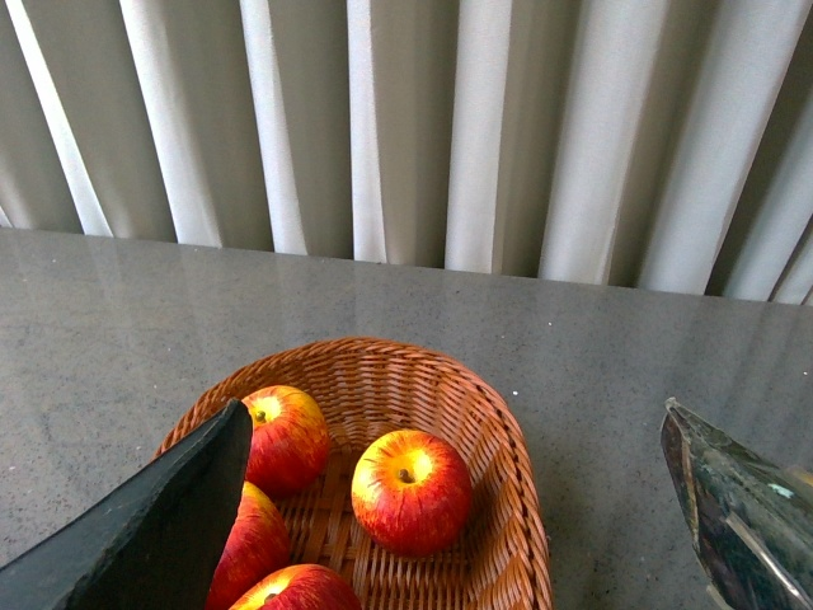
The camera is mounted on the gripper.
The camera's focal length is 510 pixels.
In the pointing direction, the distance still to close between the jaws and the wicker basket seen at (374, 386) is 25.5 centimetres.
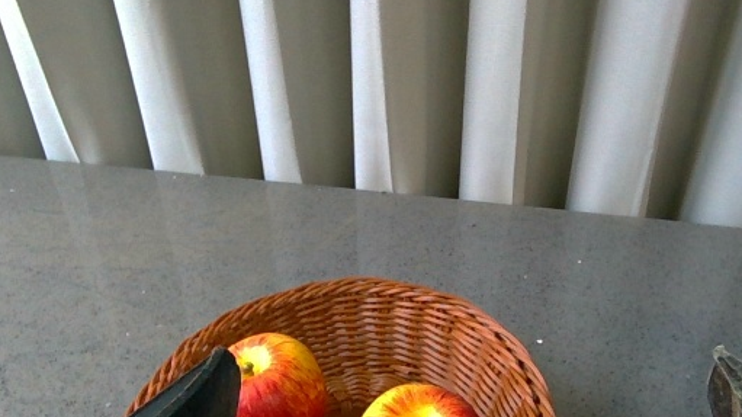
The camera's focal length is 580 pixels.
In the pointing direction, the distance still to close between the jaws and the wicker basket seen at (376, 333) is 25.4 centimetres.
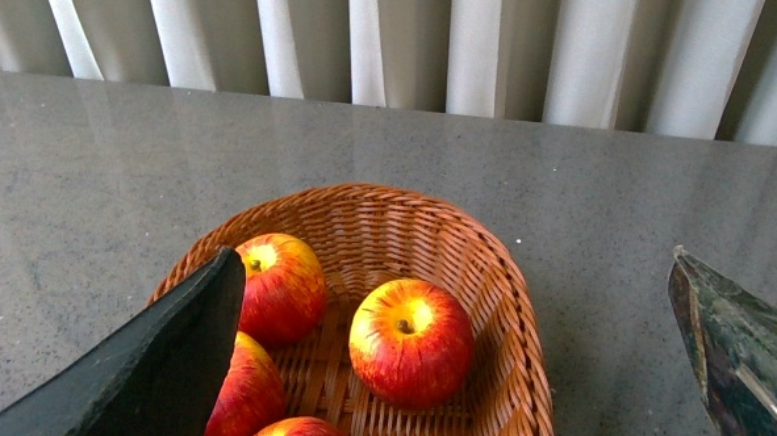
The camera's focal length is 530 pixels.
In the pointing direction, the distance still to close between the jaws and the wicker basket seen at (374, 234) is 25.5 centimetres.
